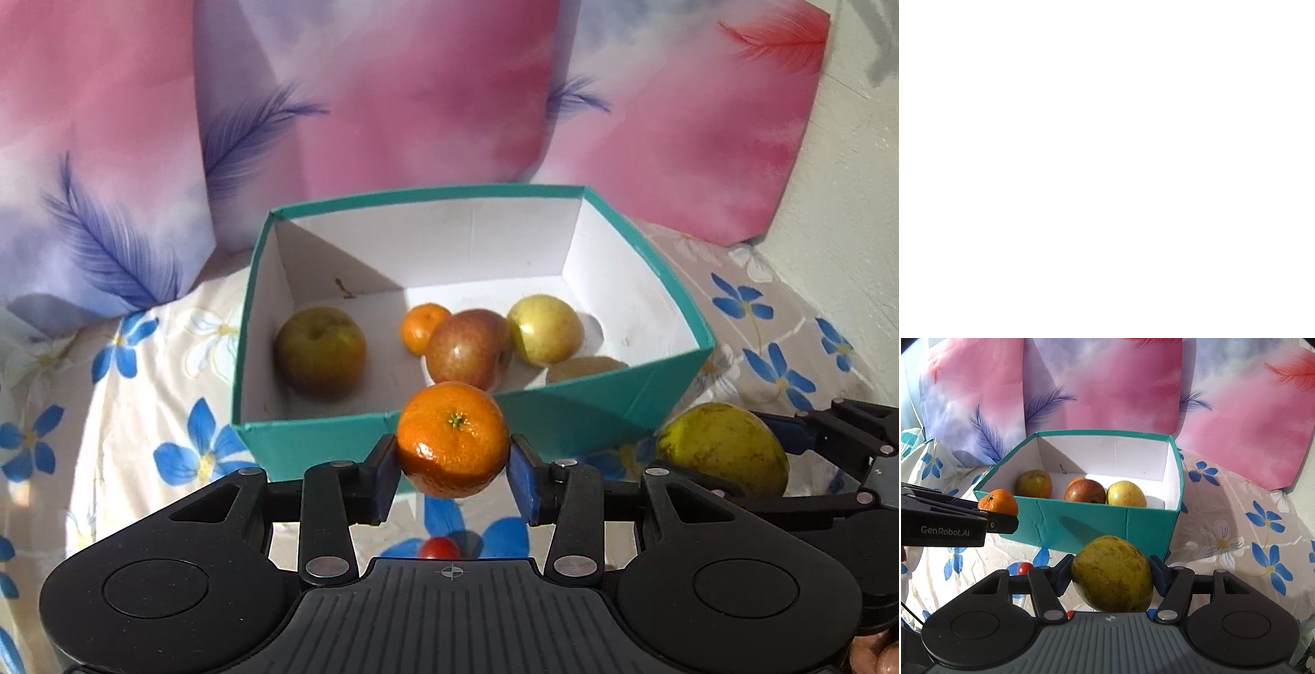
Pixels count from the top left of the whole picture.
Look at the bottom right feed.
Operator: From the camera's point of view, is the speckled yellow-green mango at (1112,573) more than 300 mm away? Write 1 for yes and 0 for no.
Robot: 0
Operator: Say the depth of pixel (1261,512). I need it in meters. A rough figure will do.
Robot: About 0.32 m
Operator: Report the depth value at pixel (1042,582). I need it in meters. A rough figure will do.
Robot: About 0.08 m
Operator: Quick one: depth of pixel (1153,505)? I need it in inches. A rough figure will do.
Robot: About 14 in
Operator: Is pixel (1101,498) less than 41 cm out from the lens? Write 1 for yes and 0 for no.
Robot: 1
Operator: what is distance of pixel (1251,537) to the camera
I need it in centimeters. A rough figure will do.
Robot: About 28 cm
